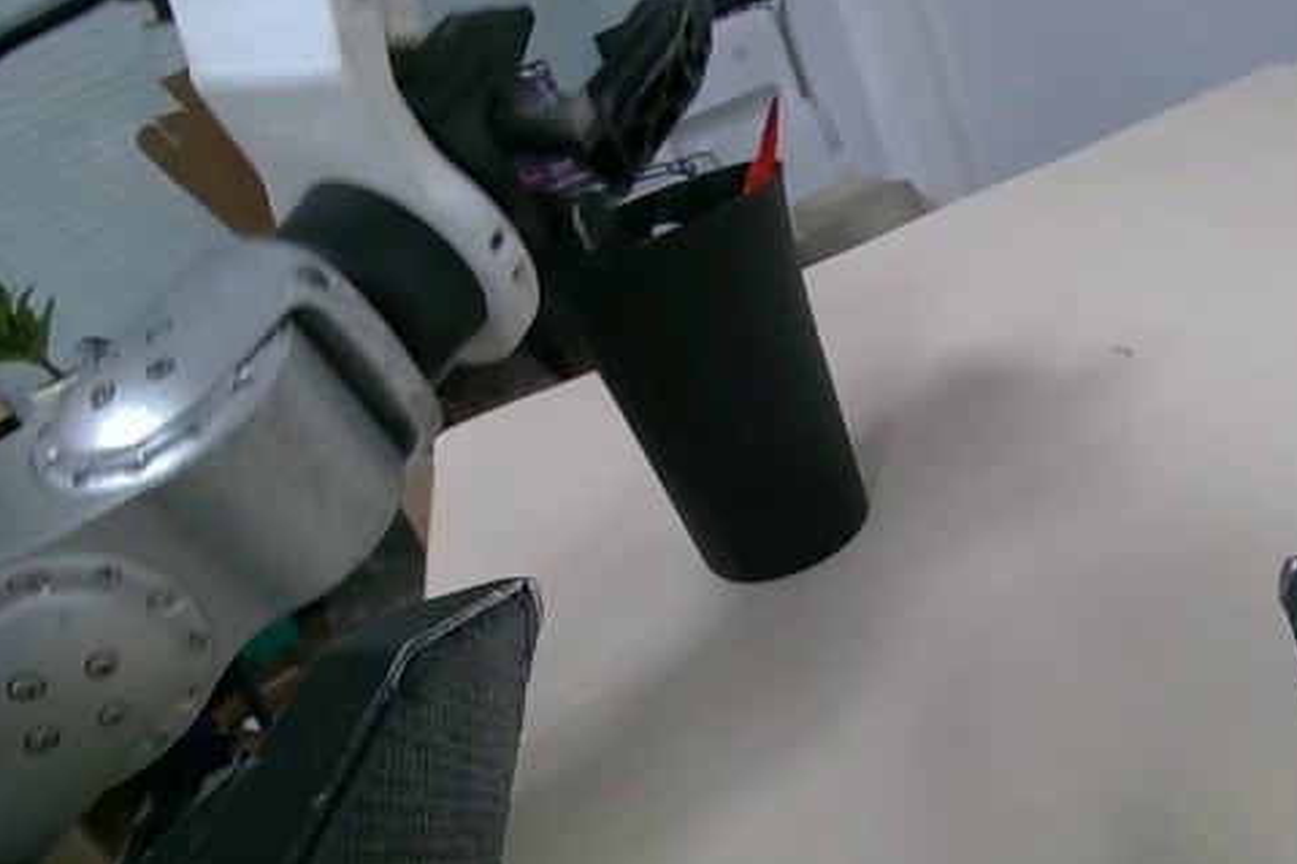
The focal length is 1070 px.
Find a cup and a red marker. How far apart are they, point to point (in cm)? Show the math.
Cup: pixel (724, 377), depth ~ 30.9 cm
Red marker: pixel (764, 166), depth ~ 30.1 cm
Difference across the image ~ 6.0 cm
Depth difference = 30.9 - 30.1 = 0.8 cm
Straight-line distance = sqrt(difference across the image**2 + depth difference**2) = sqrt(6.0**2 + 0.8**2) = 6.1 cm
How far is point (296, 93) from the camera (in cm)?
21.7
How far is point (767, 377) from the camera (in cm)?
31.3
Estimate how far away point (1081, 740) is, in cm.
23.4
